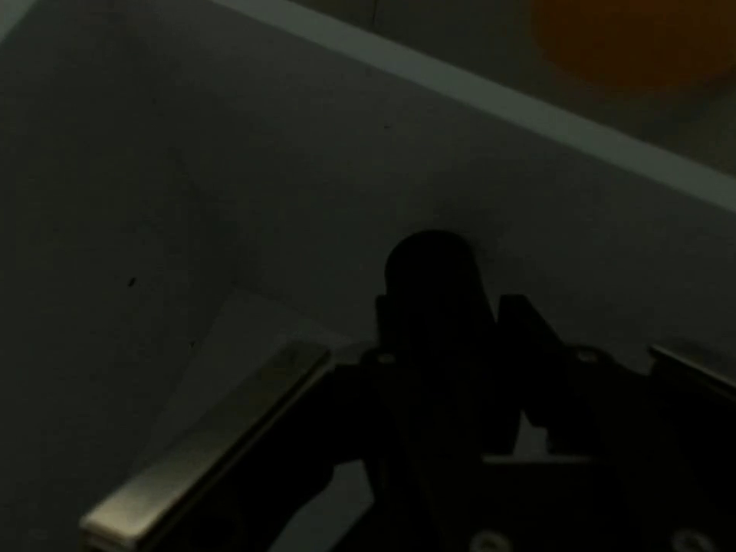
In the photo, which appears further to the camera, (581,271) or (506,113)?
(581,271)

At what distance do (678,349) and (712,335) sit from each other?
7.2 centimetres

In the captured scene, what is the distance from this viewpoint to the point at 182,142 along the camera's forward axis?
227 millimetres

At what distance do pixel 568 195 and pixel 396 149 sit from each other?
0.050 meters

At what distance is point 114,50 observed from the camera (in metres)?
0.172

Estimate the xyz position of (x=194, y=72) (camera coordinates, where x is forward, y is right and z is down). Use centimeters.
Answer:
(17.5, -5.4, -6.4)

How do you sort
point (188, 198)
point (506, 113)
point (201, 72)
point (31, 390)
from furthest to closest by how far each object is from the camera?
point (188, 198), point (31, 390), point (201, 72), point (506, 113)

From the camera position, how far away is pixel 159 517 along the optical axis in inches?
3.17

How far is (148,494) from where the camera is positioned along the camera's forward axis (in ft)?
0.279

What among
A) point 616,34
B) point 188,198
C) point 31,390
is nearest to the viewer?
point 31,390

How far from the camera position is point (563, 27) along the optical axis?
32.0cm

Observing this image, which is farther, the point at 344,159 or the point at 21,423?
the point at 21,423

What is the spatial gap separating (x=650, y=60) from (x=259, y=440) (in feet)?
1.037

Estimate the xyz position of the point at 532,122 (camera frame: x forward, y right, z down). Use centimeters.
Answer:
(13.5, 3.9, -3.7)

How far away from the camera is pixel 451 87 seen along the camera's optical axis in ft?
0.449

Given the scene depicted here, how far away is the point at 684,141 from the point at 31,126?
0.342 metres

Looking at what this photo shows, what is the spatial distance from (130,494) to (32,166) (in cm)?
11.7

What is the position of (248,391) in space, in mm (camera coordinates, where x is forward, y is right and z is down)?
(113, -24, 23)

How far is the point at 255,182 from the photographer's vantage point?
0.752 feet

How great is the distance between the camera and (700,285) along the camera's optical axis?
0.534 feet

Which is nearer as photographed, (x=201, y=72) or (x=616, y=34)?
(x=201, y=72)

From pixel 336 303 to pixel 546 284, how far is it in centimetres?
15.3

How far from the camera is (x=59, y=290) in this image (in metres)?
0.201
